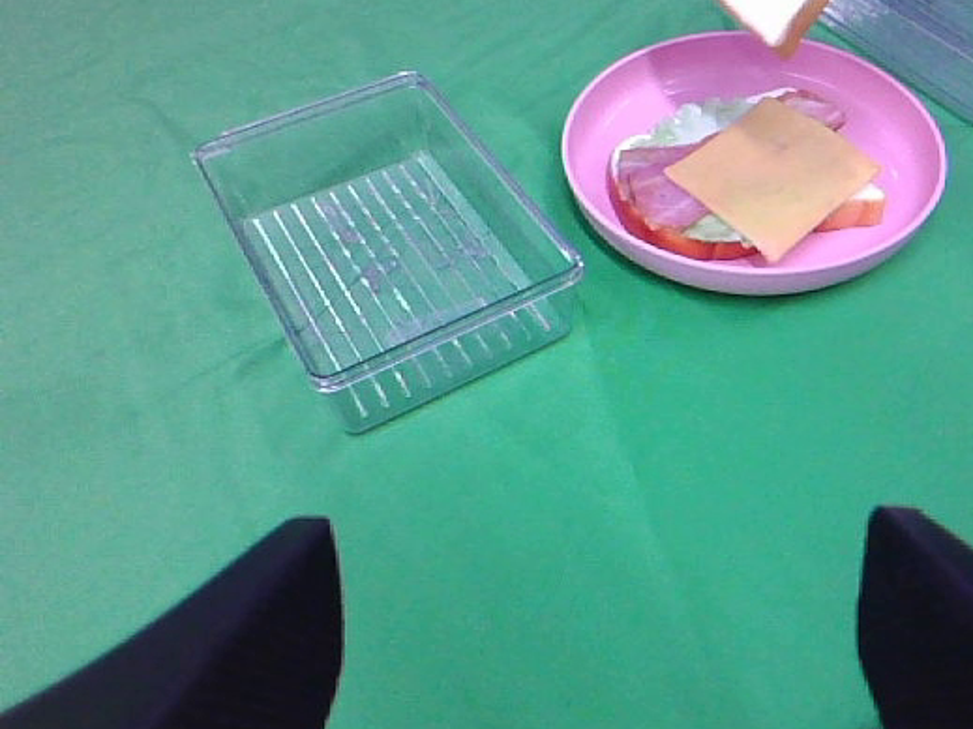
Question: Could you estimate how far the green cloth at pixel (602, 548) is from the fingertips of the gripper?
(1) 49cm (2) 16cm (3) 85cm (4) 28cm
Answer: 4

